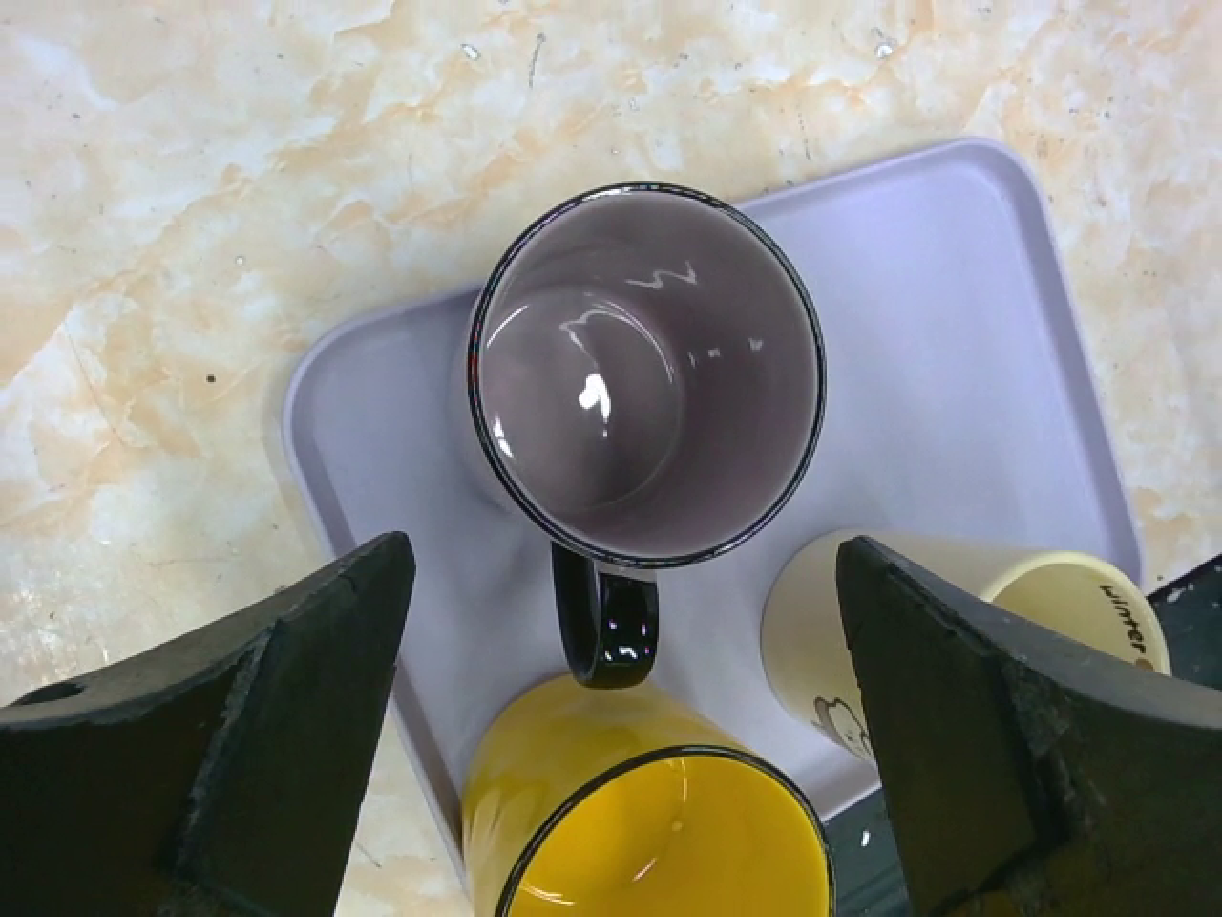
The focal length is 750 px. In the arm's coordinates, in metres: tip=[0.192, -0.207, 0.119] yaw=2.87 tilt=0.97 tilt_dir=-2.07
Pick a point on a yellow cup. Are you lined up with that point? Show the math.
Yellow cup: pixel (613, 803)
Going straight down, the gripper lands at: (600, 551)
Gap right in the image ≈ 0.026 m
Gap up in the image ≈ -0.087 m
Image right, in the arm's axes = (cos(yaw), sin(yaw)) = (cos(2.87), sin(2.87)) = (-0.963, 0.268)
Image up, in the arm's axes = (-sin(yaw), cos(yaw)) = (-0.268, -0.963)
Move = gap right × image right + gap up × image up = 0.026 × (-0.963, 0.268) + (-0.087) × (-0.268, -0.963) = (-0.002, 0.091) m
Goal = tip + move = (0.192, -0.207) + (-0.002, 0.091) = (0.190, -0.116) m
Distance to move = √((-0.002)² + 0.091²) = 0.091 m
Lined up (within 0.02 m)? 0.091 ≥ 0.02, so no
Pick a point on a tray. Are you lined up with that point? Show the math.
Tray: pixel (965, 430)
Going straight down, the gripper lands at: (600, 551)
Gap right in the image ≈ 0.180 m
Gap up in the image ≈ 0.041 m
Image right, in the arm's axes = (cos(yaw), sin(yaw)) = (cos(2.87), sin(2.87)) = (-0.963, 0.268)
Image up, in the arm's axes = (-sin(yaw), cos(yaw)) = (-0.268, -0.963)
Move = gap right × image right + gap up × image up = 0.180 × (-0.963, 0.268) + 0.041 × (-0.268, -0.963) = (-0.184, 0.009) m
Goal = tip + move = (0.192, -0.207) + (-0.184, 0.009) = (0.008, -0.198) m
Distance to move = √((-0.184)² + 0.009²) = 0.184 m
Lined up (within 0.02 m)? 0.184 ≥ 0.02, so no
